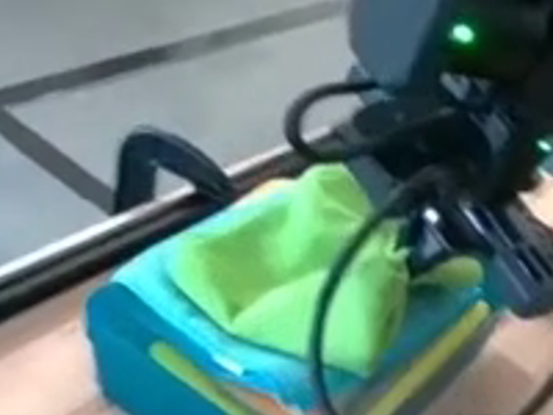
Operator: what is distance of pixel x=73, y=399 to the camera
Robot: ~59.2 cm
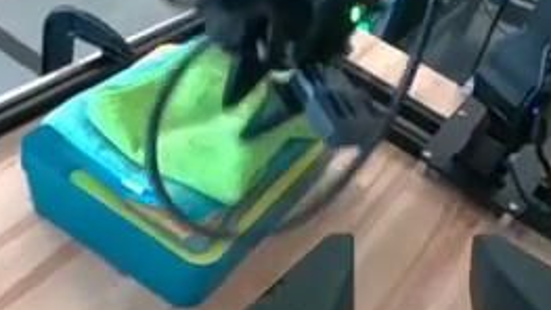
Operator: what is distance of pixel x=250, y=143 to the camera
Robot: ~56.1 cm
